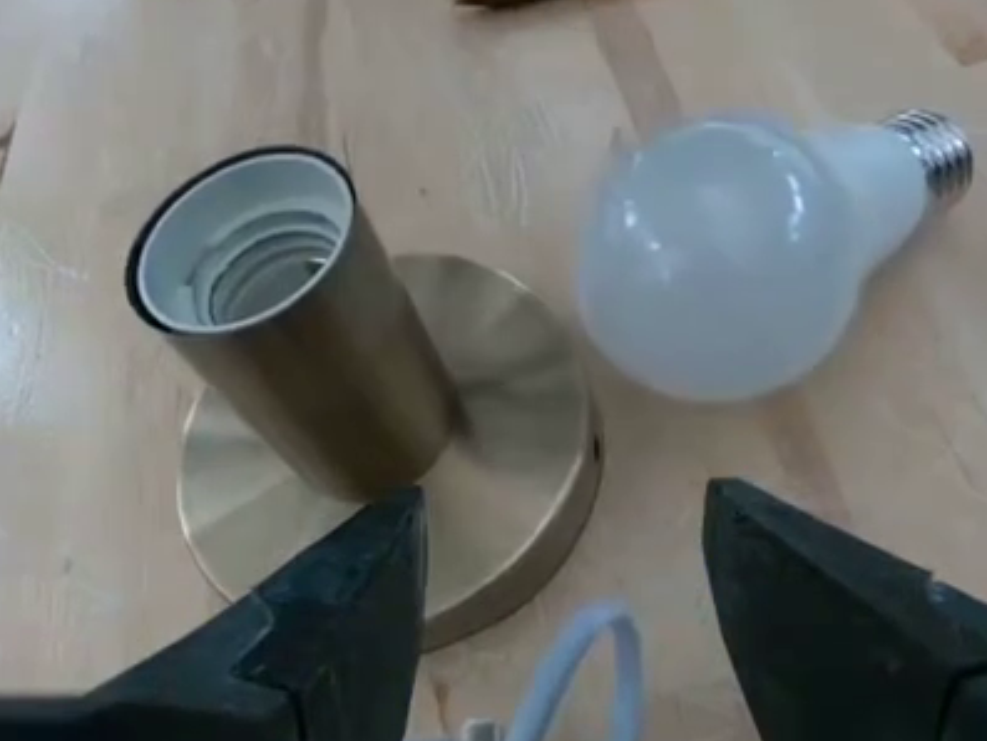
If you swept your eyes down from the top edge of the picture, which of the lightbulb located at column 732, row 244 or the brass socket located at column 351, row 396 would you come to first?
the lightbulb
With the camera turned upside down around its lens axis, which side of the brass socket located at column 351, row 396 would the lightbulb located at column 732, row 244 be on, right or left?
left
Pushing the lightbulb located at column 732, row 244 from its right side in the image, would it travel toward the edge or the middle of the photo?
the middle
